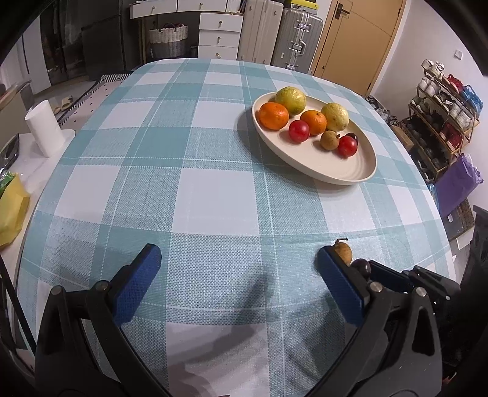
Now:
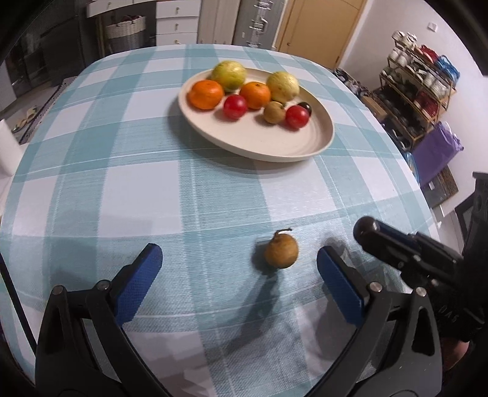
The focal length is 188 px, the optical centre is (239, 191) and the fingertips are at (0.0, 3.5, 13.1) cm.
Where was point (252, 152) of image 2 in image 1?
[317, 172]
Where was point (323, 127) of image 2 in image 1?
[366, 157]
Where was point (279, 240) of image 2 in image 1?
[339, 247]
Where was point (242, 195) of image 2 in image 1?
[306, 209]
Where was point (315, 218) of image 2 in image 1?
[359, 234]
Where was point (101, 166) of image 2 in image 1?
[173, 165]
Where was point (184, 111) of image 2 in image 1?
[260, 128]
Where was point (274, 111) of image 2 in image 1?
[331, 140]
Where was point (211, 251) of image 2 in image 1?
[282, 253]
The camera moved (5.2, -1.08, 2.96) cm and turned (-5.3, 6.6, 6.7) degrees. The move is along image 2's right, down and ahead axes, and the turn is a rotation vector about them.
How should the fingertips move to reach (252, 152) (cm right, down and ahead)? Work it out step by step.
Same point in image 1: (317, 172)
Lens distortion: too large to triangulate
Estimated depth ≈ 17.7 cm
Right of the camera = (x - centre x) · depth / focal length = (252 - 239) · 17.7 / 188 = 1.2 cm
Down from the camera = (y - centre y) · depth / focal length = (152 - 191) · 17.7 / 188 = -3.7 cm
From the fingertips = (right, down, depth) - fingertips = (1.2, -3.7, 17.7) - (0.0, 3.5, 13.1) = (1.2, -7.2, 4.6) cm
Is that point where the fingertips would close? no
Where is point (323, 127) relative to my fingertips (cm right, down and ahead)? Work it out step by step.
Same point in image 1: (366, 157)
Lens distortion: too large to triangulate
Estimated depth ≈ 25.5 cm
Right of the camera ≈ 12.8 cm
Down from the camera ≈ -9.7 cm
From the fingertips = (right, down, depth) - fingertips = (12.8, -9.7, 25.5) - (0.0, 3.5, 13.1) = (12.8, -13.2, 12.4) cm
Is that point where the fingertips would close? no
